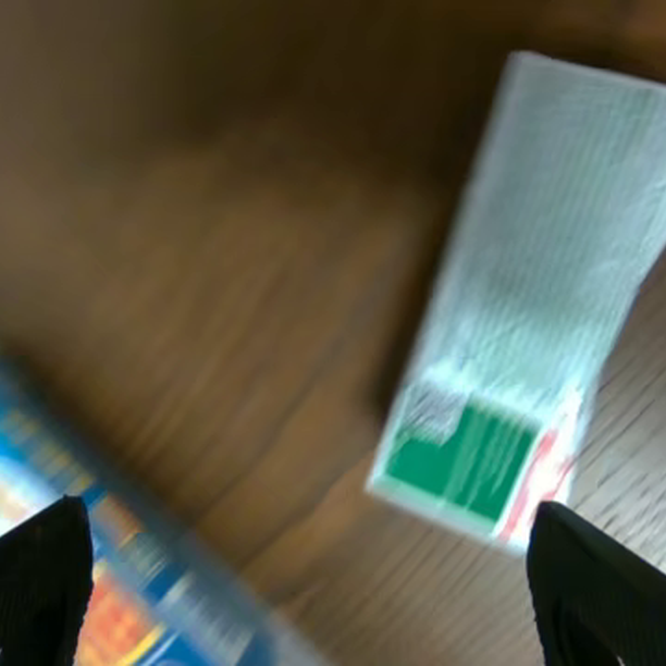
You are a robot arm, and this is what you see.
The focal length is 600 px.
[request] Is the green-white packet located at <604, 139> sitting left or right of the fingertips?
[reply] Right
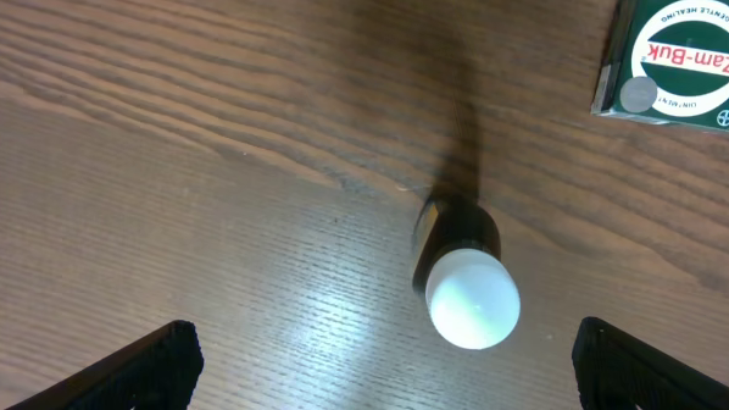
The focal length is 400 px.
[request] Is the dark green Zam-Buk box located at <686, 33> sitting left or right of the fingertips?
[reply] Right
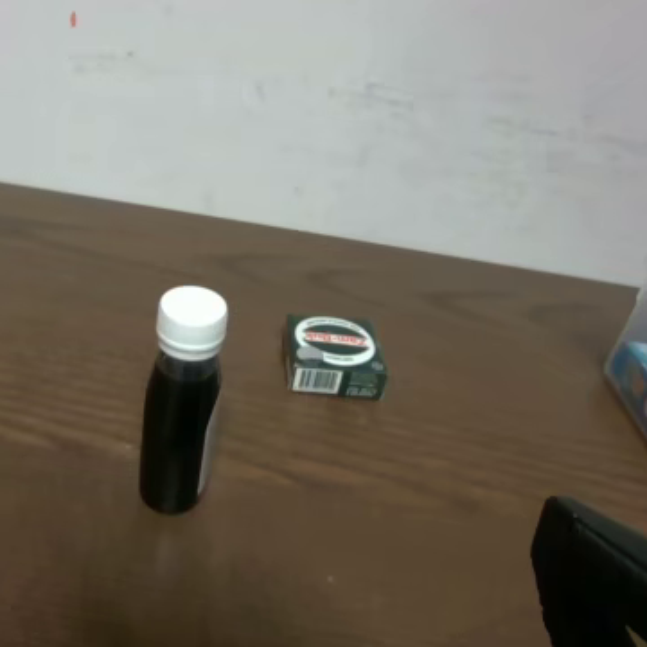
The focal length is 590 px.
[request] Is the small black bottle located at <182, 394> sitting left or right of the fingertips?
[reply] Left
